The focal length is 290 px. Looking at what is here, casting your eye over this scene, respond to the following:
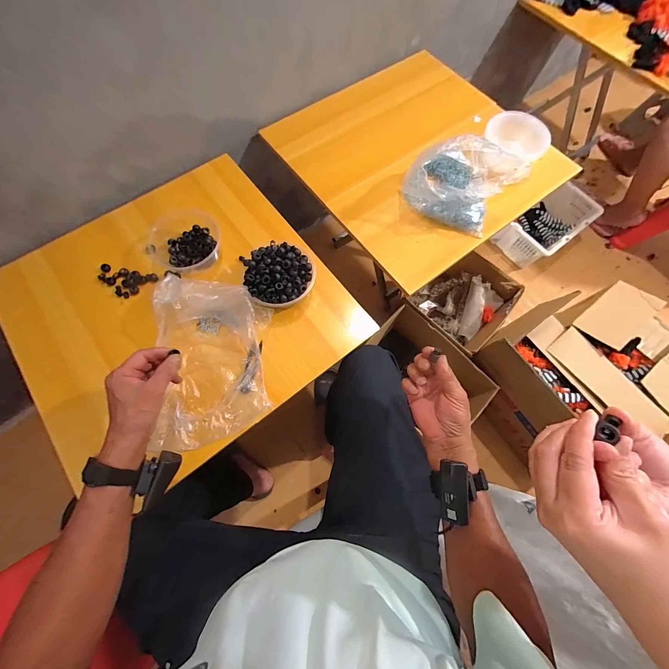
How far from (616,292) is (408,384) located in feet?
2.997

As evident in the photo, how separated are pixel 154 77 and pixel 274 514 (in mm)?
1134

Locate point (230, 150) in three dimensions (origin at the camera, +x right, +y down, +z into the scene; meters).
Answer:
(-0.292, -0.513, 0.812)

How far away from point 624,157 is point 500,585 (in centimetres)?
199.1

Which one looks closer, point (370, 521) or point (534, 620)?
point (534, 620)

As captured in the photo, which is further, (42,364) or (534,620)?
(42,364)

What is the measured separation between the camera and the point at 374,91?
2.748ft

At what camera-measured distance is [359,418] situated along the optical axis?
0.539 metres

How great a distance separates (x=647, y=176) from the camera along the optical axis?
105.8 centimetres

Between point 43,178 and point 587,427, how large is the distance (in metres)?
0.988

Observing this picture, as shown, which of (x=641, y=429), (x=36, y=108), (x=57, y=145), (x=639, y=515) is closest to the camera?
(x=639, y=515)

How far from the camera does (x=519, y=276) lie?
1243 mm

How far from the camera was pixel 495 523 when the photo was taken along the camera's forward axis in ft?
1.204

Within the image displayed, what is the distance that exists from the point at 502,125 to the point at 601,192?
3.554 ft

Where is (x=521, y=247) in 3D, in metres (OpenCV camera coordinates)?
(0.751, -0.349, 1.168)

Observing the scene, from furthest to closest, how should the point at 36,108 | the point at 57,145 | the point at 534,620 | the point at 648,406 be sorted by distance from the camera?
the point at 648,406, the point at 57,145, the point at 36,108, the point at 534,620

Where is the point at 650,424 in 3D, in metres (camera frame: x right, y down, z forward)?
(0.866, 0.246, 0.797)

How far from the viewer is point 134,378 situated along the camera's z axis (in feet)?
1.314

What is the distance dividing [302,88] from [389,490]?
1.011 m

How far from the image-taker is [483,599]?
1.027 feet

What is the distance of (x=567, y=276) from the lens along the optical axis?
4.040 ft

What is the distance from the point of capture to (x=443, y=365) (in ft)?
1.320

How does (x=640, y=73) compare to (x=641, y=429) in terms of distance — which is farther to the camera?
(x=640, y=73)
